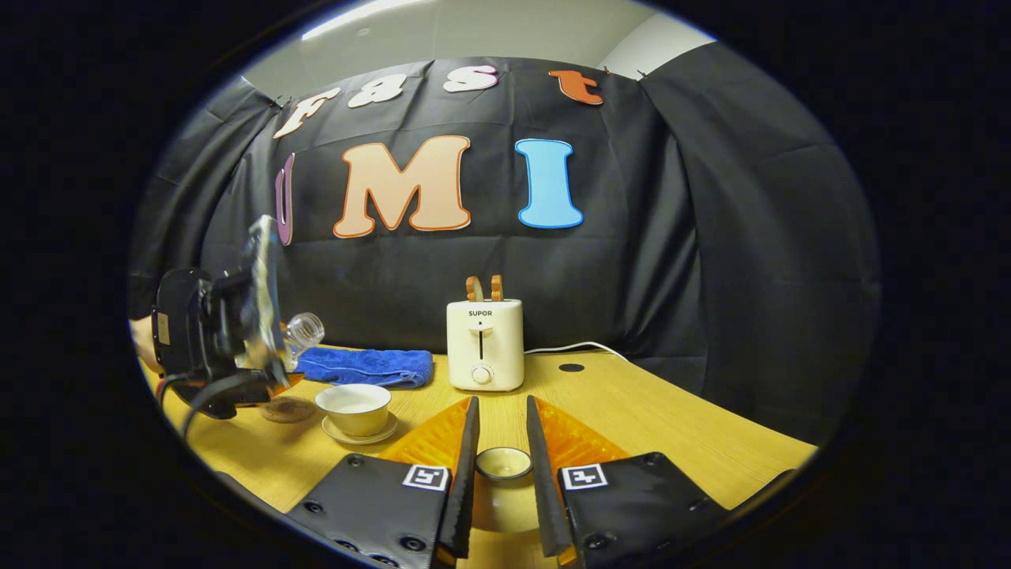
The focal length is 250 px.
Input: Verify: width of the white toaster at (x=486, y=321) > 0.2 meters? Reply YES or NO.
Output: NO
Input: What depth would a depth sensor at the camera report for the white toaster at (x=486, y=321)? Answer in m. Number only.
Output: 0.378
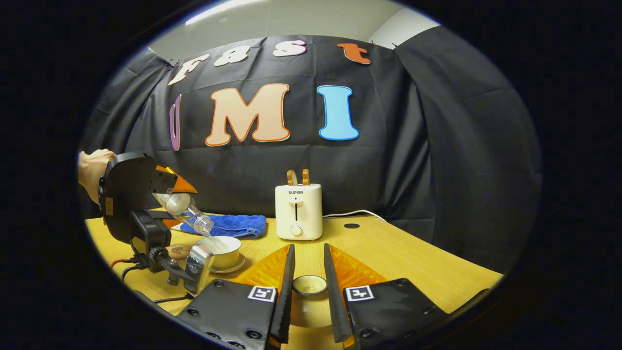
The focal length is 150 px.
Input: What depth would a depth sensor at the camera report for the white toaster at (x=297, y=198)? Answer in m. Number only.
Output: 0.378
